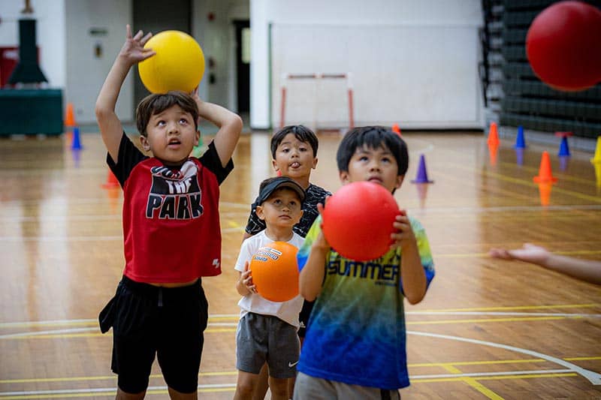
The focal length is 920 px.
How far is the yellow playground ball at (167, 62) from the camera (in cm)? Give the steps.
Opposite edges: (138, 64), (205, 64)
Real size ≈ 27.7 cm
Size in the image = 205 − 138 = 67 px
Depth = focal length × real size ÷ size in the image = 920 × 27.7 ÷ 67 = 380.4 cm
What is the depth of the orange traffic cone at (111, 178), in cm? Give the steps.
Opposite edges: (109, 169), (109, 188)
Real size ≈ 28.4 cm
Size in the image = 188 − 169 = 19 px
Depth = focal length × real size ÷ size in the image = 920 × 28.4 ÷ 19 = 1375.2 cm
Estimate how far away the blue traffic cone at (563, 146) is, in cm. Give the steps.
Opposite edges: (563, 135), (564, 156)
Real size ≈ 39.4 cm
Size in the image = √((564 − 563)² + (156 − 135)²) = 21 px
Depth = focal length × real size ÷ size in the image = 920 × 39.4 ÷ 21 = 1726.1 cm
